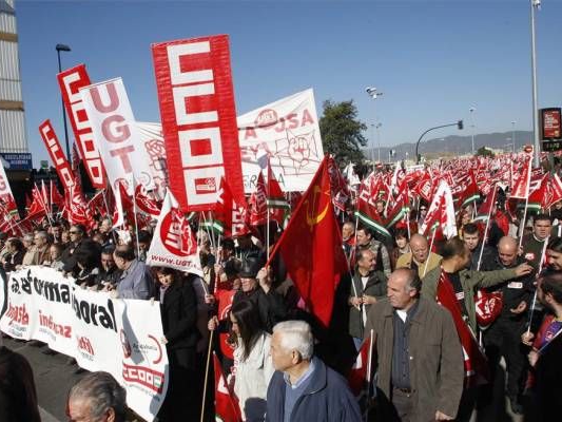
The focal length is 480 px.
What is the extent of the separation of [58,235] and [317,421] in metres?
10.6

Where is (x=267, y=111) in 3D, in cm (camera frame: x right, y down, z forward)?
(-30, -219, 1050)

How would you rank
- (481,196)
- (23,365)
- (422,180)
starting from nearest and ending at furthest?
(23,365) < (422,180) < (481,196)

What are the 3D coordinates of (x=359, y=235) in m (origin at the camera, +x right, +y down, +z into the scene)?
(1.15, 0.36, 7.04)

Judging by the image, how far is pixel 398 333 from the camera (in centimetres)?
349

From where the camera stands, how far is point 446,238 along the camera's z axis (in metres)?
6.40

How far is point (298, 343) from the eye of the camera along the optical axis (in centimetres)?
267

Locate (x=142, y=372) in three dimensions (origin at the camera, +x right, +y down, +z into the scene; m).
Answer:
(-1.43, 1.68, 4.91)

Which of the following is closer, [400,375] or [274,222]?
[400,375]

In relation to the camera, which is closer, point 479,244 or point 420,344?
point 420,344

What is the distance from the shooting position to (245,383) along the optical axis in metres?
3.63

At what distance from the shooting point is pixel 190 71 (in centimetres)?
571

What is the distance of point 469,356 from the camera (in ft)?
13.3

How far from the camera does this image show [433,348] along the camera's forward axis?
3314 mm

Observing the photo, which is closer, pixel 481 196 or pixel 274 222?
pixel 274 222

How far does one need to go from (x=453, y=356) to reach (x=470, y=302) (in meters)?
1.53

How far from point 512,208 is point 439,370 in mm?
9285

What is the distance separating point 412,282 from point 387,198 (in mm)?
10199

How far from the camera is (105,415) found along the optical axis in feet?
7.24

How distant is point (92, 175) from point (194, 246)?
4.50m

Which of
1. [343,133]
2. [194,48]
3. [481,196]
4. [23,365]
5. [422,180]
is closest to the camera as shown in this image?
[23,365]

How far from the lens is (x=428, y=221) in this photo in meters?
6.55

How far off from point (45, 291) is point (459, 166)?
2444 centimetres
